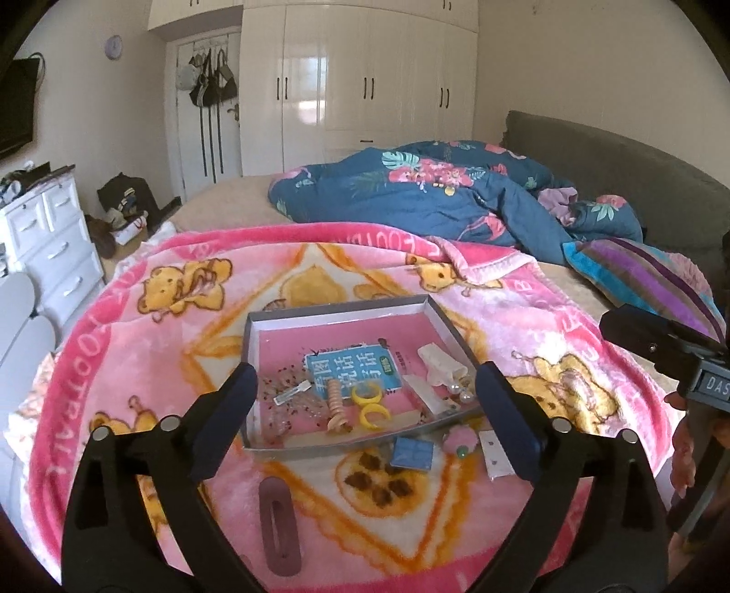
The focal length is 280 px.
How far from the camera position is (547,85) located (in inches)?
58.23

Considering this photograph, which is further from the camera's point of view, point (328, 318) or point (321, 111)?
point (321, 111)

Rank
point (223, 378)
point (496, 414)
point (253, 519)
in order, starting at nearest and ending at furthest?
point (496, 414)
point (253, 519)
point (223, 378)

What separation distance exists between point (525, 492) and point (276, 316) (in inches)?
16.74

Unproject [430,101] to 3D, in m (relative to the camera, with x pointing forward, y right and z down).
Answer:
(2.314, 0.669, -1.913)

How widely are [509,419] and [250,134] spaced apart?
109.03 inches

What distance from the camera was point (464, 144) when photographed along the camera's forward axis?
44.08 inches

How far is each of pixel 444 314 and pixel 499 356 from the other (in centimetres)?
11.6

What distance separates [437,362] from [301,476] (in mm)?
219

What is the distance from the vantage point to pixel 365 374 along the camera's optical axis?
1.218 feet

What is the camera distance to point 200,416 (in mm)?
70

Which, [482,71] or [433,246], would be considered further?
[482,71]

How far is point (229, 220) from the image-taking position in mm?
883

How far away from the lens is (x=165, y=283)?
47.5cm

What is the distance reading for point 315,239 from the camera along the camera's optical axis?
65.5cm

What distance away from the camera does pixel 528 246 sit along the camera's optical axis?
70.3 centimetres

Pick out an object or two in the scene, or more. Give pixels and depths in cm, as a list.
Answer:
- teal card (354,372): 37.2 cm
- white earring card (495,454): 25.5 cm
- box (292,317): 43.3 cm
- dark pink hair clip (279,525): 18.4 cm
- beige clip (336,406): 30.9 cm
- pink flower (460,439): 26.3 cm

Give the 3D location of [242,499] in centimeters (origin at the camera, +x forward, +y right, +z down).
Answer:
(21.0, -12.5, 21.5)
